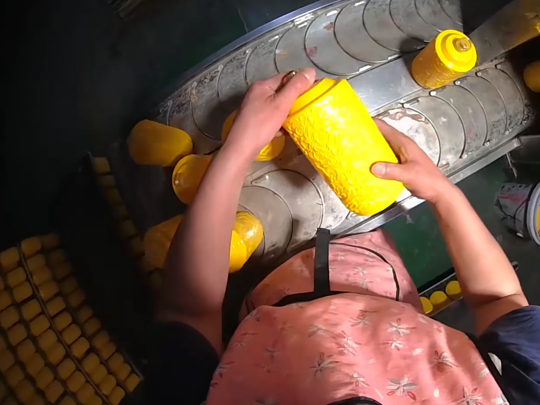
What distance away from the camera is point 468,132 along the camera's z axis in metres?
0.493

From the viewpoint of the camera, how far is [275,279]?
1.452ft

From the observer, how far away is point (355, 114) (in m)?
0.271

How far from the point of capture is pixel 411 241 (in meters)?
1.170

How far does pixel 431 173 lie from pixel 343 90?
0.148m

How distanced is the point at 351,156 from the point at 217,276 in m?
0.202

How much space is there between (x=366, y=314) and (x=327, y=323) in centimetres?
5.9

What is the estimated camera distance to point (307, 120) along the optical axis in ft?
0.874

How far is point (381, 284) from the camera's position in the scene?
38.0cm

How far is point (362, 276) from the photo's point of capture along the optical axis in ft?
1.282

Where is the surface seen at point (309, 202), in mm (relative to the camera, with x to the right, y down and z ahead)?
(85, 0, 590)

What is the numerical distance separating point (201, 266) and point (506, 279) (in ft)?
1.253

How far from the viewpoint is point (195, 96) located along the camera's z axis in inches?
23.95

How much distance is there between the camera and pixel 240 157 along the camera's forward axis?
285 mm

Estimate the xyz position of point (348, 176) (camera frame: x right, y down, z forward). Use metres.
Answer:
(0.085, -0.028, 0.288)

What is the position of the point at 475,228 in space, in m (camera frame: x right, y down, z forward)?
(0.261, 0.036, 0.277)
